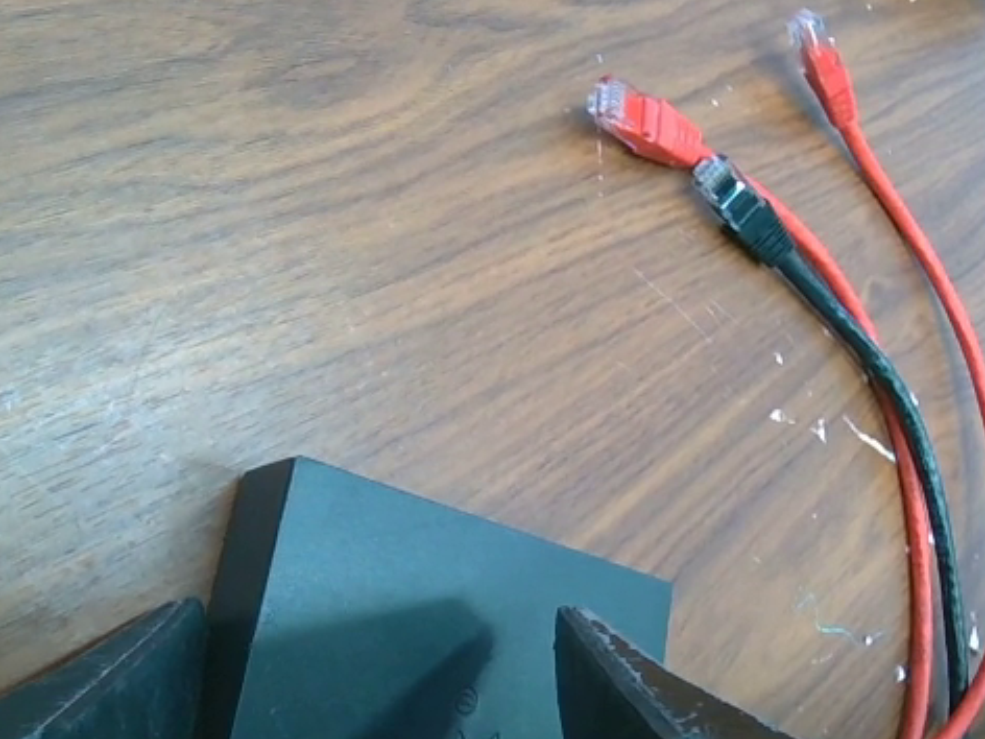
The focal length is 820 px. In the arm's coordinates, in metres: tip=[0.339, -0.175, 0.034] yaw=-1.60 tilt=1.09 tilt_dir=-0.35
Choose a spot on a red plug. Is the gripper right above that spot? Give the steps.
Red plug: pixel (650, 126)
Where the gripper would land: (379, 623)
Error right in the picture ~ 0.094 m
Error up in the picture ~ 0.141 m
Picture right, in the arm's axes = (cos(yaw), sin(yaw)) = (cos(-1.60), sin(-1.60)) = (-0.029, -1.000)
Picture up, in the arm's axes = (-sin(yaw), cos(yaw)) = (1.000, -0.029)
Move = error right * picture right + error up * picture up = 0.094 * (-0.029, -1.000) + 0.141 * (1.000, -0.029) = (0.138, -0.098) m
Goal = tip + move = (0.339, -0.175) + (0.138, -0.098) = (0.477, -0.273) m
Distance to move = sqrt(0.138**2 + (-0.098)**2) = 0.169 m
Lined up (within 0.02 m)? 0.169 >= 0.02, so no
